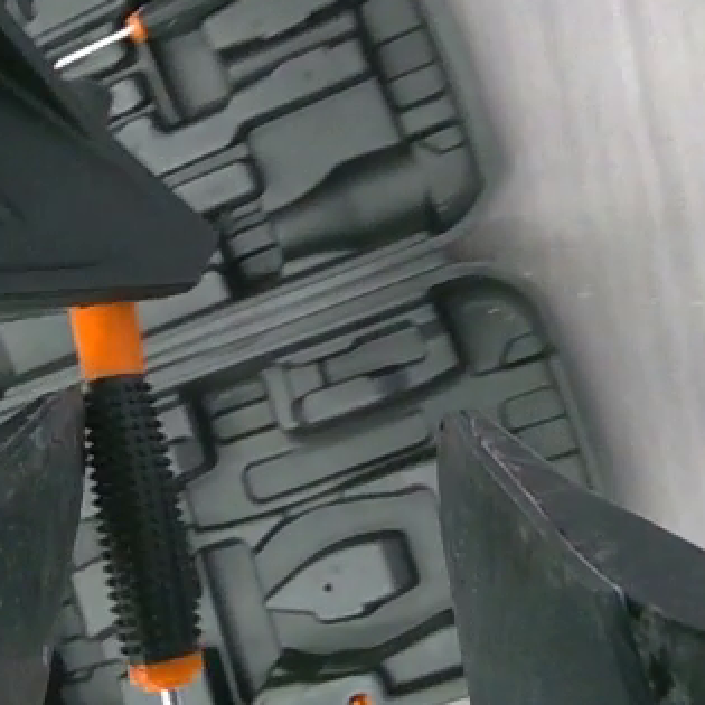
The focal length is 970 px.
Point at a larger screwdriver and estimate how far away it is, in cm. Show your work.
Position in the image: (130, 475)
Endpoints: (107, 579), (190, 563)
Apparent span = sqrt((190 - 107)^2 + (579 - 563)^2) = 85 px
Real span: about 1.2 cm
Depth = focal length * real span / apparent span = 970 * 1.2 / 85 = 13.7 cm
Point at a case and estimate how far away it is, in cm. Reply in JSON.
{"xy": [303, 117], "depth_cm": 37.1}
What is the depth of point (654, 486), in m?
0.367
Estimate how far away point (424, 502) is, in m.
0.369
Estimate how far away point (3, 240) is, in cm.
13.0
